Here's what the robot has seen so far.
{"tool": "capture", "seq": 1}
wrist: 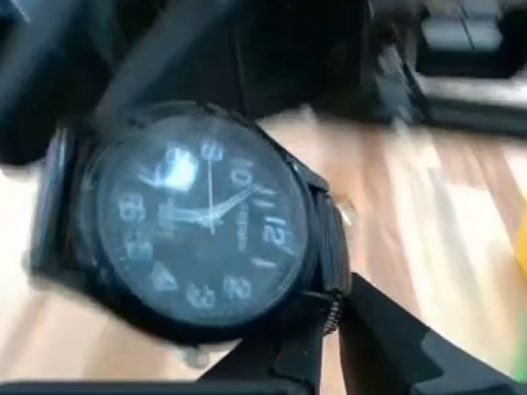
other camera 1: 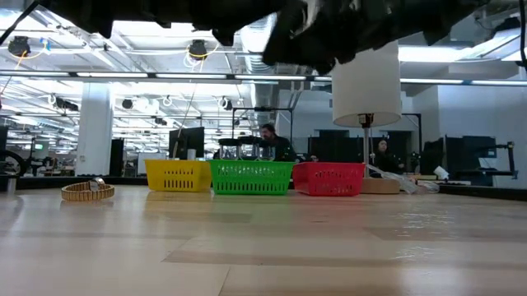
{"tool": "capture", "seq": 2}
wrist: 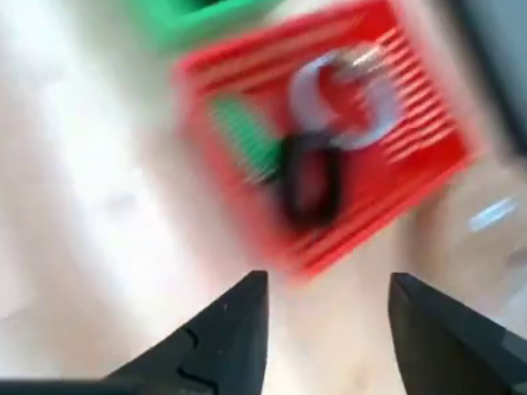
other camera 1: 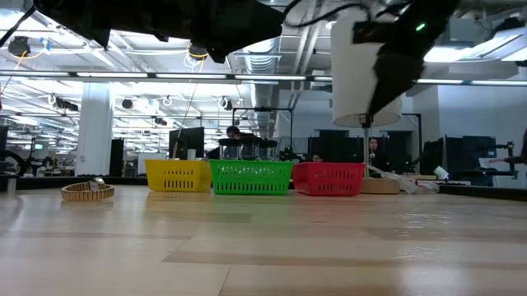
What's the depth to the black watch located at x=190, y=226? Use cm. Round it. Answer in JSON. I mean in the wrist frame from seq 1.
{"answer_cm": 8}
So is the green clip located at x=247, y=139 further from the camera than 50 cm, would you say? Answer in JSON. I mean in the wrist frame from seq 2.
{"answer": false}
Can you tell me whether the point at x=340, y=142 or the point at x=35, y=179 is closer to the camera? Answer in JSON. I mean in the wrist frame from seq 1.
{"answer": "point at x=35, y=179"}
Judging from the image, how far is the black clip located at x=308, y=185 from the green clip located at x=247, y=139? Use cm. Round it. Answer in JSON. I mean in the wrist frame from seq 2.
{"answer_cm": 4}
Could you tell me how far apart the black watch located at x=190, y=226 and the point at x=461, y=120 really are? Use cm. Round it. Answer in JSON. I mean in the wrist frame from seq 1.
{"answer_cm": 53}
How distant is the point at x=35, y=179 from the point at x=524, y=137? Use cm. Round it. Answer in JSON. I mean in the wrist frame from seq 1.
{"answer_cm": 54}
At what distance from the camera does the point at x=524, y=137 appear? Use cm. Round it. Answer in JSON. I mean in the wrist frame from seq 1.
{"answer_cm": 53}
